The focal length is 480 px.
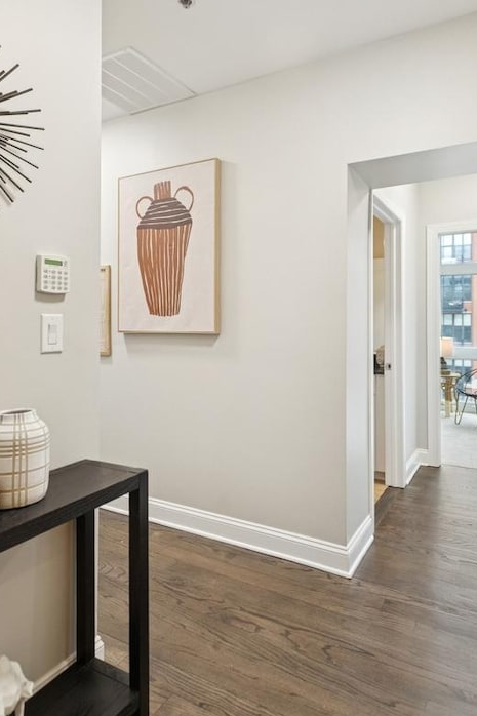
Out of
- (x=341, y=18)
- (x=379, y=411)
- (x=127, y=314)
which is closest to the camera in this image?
(x=341, y=18)

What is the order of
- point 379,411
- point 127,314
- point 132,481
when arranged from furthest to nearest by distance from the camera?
point 379,411 → point 127,314 → point 132,481

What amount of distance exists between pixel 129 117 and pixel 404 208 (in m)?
2.27

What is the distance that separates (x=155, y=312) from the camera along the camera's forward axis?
2.99 metres

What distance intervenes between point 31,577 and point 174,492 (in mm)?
1503

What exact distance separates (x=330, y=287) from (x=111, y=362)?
1.59 m

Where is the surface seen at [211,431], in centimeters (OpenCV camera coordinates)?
(-16, 42, 291)

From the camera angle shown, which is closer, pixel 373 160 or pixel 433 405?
pixel 373 160

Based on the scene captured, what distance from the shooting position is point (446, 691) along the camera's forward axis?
5.87 feet

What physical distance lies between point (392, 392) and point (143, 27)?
9.71 ft

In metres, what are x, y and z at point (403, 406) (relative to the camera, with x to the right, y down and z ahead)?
(1.29, 0.36, 3.79)

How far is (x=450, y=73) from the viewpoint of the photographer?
2.06 m

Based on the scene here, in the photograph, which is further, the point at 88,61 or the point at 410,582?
the point at 410,582

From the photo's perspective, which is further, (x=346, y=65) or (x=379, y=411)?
(x=379, y=411)

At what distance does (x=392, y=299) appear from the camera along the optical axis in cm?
364

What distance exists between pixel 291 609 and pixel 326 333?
1.27 m

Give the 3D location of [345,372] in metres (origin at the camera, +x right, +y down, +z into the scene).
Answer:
(0.55, 0.07, 2.47)

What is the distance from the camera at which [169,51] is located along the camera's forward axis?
2313mm

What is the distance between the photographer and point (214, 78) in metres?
2.58

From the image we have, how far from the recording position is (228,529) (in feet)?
9.44

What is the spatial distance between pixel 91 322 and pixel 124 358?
1.46m

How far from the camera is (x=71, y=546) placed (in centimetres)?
173

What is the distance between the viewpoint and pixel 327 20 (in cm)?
205
